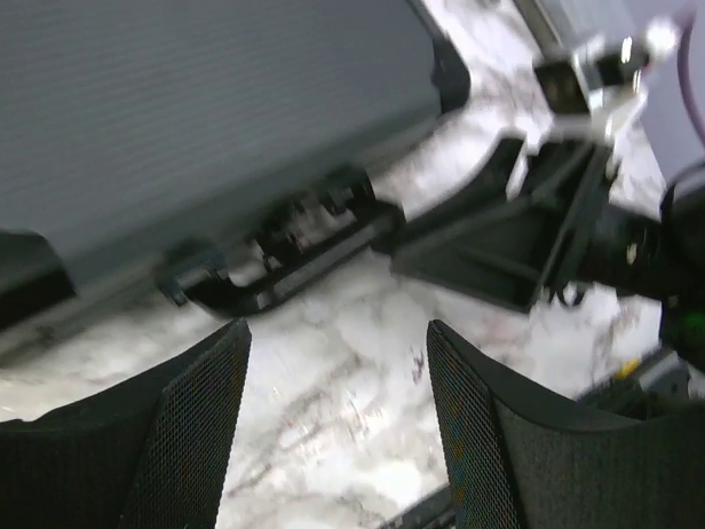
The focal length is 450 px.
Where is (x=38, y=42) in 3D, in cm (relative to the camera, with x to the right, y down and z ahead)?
(-13.2, -9.3, 19.0)

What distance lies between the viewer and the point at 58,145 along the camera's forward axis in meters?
0.18

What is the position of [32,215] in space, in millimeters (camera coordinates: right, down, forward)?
(-119, -18, 167)

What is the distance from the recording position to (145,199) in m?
0.19

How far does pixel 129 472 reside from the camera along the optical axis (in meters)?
0.07

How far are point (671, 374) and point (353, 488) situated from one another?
0.42 meters

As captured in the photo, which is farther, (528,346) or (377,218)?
(528,346)

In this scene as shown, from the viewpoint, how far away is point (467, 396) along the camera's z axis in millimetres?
98

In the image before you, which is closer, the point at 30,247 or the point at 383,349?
the point at 30,247

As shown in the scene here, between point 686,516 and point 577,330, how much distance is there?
47.2 centimetres

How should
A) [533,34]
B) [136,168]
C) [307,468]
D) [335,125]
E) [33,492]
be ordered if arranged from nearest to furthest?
[33,492] < [136,168] < [335,125] < [307,468] < [533,34]

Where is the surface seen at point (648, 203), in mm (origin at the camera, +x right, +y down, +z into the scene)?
(404, -83, 603)

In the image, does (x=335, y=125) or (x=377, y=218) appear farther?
(x=377, y=218)

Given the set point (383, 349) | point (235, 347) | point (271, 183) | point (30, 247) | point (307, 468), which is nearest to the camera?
point (235, 347)

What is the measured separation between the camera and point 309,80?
9.77 inches

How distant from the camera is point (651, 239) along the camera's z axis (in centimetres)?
26.5

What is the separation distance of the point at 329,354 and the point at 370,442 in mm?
70

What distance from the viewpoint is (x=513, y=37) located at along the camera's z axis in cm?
55.1

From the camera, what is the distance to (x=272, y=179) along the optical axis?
22.4 cm

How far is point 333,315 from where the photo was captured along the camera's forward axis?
0.33m

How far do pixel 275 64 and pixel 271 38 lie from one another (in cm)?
1.7

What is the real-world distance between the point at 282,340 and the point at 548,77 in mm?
240

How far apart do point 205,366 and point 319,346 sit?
0.22 metres
